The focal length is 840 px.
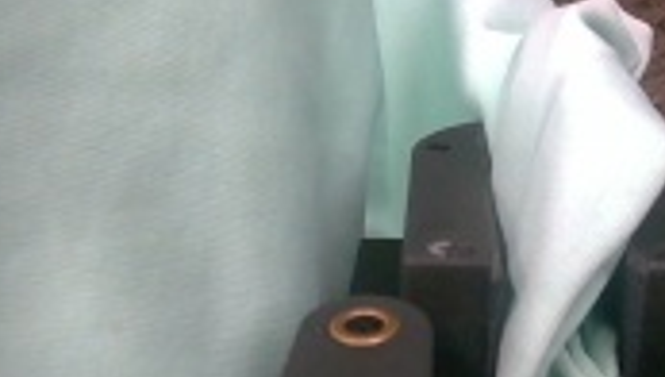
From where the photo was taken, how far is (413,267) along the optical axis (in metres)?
0.08

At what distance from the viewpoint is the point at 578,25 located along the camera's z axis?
3.92 inches

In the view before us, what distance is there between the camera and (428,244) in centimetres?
7.9

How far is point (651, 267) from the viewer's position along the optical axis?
7.2 cm

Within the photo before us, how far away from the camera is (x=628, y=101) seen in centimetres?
8.7

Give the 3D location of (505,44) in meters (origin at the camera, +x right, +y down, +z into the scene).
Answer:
(0.024, -0.020, 0.111)

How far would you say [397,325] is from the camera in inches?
2.77

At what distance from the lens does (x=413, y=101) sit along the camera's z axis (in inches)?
4.81

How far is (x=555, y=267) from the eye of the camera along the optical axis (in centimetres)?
7.8

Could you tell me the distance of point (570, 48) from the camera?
9.4 cm
